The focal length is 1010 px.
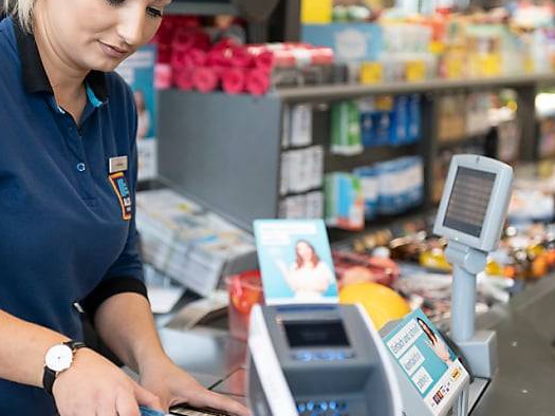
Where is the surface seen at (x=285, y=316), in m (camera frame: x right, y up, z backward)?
(0.01, -0.13, -1.23)

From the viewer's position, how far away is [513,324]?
2546 millimetres

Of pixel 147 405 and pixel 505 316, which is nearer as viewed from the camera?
pixel 147 405

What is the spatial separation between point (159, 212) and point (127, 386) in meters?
1.64

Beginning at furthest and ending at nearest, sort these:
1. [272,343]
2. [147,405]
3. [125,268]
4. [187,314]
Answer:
[187,314], [125,268], [147,405], [272,343]

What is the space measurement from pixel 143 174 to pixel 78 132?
140cm

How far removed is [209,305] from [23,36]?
1129 mm

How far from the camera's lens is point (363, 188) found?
11.5ft

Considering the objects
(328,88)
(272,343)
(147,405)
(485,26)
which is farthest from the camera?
(485,26)

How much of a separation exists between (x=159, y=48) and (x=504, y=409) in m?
1.78

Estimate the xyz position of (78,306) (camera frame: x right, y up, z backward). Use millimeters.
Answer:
(-450, -224, -2280)

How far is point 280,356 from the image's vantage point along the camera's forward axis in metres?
1.16

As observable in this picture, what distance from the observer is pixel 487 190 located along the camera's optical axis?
5.84 feet

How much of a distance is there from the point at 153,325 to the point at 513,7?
23.0 feet

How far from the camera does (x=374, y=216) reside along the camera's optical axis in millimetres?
3663

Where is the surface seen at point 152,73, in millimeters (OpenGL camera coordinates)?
(-386, 417, -3120)

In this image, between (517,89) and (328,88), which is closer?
(328,88)

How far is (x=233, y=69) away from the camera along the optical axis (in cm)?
295

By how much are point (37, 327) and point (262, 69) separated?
159 cm

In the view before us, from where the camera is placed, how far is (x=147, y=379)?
175 centimetres

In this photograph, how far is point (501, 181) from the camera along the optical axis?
1745mm

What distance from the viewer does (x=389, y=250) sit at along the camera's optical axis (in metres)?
3.27

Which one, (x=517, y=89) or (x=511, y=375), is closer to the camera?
(x=511, y=375)
